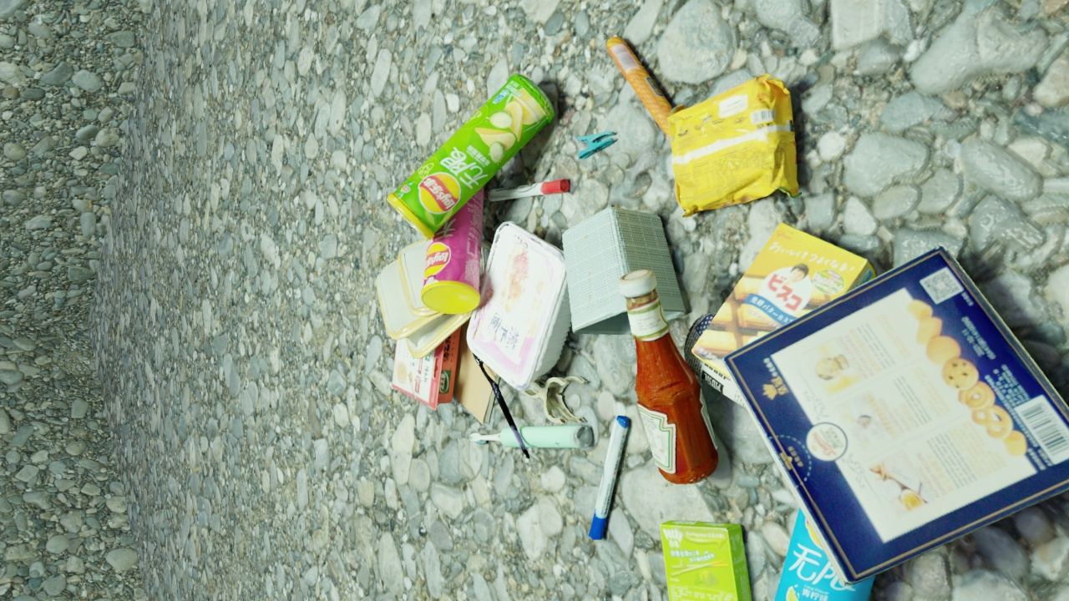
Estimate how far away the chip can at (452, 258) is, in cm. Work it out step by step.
Edge pixels: (475, 194), (470, 312)
Real size parallel to the image plane ≈ 14.9 cm
Apparent size = √((475 - 470)² + (312 - 194)²) = 118 px
Focal length ≈ 770 px
Distance from the camera = focal length × real size / apparent size = 770 × 14.9 / 118 = 97.2 cm
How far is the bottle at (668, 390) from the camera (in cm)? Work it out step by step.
Edge pixels: (636, 269), (691, 483)
Real size parallel to the image plane ≈ 20.6 cm
Apparent size = √((691 - 636)² + (483 - 269)²) = 221 px
Distance from the camera = focal length × real size / apparent size = 770 × 20.6 / 221 = 71.8 cm
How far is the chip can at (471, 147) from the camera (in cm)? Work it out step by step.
Edge pixels: (406, 220), (541, 89)
Real size parallel to the image plane ≈ 22.3 cm
Apparent size = √((541 - 406)² + (220 - 89)²) = 188 px
Distance from the camera = focal length × real size / apparent size = 770 × 22.3 / 188 = 91.3 cm
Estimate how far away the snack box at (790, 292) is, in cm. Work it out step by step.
Edge pixels: (700, 369), (862, 256)
Real size parallel to the image plane ≈ 16.6 cm
Apparent size = √((862 - 700)² + (369 - 256)²) = 198 px
Distance from the camera = focal length × real size / apparent size = 770 × 16.6 / 198 = 64.6 cm
